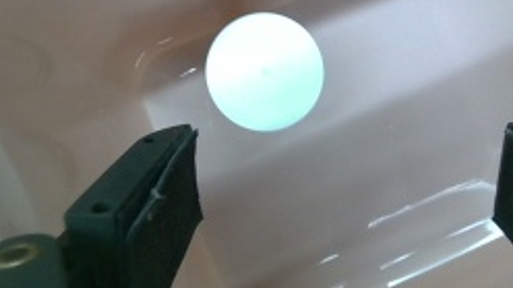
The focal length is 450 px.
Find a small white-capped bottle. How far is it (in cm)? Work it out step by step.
Pixel: (265, 73)
Edge pixels: (222, 30), (305, 113)
Size in the image = √((305 − 222)² + (113 − 30)²) = 117 px
True size ≈ 4.0 cm
Depth = focal length × true size ÷ size in the image = 450 × 4.0 ÷ 117 = 15.4 cm
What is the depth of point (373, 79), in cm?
21.3
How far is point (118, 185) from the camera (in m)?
0.07
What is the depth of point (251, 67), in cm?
15.2
